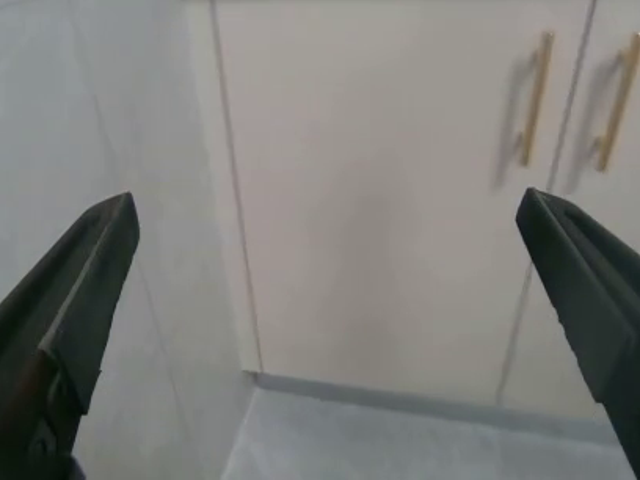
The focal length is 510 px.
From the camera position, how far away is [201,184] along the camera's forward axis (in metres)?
0.641

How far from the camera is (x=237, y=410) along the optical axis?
34.14 inches

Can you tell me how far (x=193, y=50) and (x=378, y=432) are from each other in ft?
2.317

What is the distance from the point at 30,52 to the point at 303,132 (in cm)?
32.5

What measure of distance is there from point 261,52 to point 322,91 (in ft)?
0.273

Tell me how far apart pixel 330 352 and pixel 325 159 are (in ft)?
1.109

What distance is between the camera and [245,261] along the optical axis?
0.747 metres

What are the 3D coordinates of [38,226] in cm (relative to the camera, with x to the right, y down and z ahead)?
(-22.0, -1.0, 38.4)

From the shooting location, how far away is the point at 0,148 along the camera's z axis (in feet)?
1.125

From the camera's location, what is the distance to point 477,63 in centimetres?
54.6

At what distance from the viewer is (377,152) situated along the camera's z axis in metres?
0.622

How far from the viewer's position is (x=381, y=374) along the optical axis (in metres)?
0.835

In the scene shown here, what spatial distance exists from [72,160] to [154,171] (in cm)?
12.3

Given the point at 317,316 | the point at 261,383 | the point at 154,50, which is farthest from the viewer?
the point at 261,383

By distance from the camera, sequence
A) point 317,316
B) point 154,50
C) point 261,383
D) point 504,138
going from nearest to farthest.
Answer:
point 154,50 < point 504,138 < point 317,316 < point 261,383

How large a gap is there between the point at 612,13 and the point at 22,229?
564 mm

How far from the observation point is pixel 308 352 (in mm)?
833

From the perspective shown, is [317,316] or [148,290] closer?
[148,290]

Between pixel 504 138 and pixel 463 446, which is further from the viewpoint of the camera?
pixel 463 446

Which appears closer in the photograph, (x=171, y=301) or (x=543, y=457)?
(x=171, y=301)

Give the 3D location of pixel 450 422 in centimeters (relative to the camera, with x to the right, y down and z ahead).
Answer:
(23.4, 32.9, 93.5)

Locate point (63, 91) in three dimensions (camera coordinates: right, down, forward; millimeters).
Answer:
(-206, -119, 394)

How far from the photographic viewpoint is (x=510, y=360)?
0.775 metres
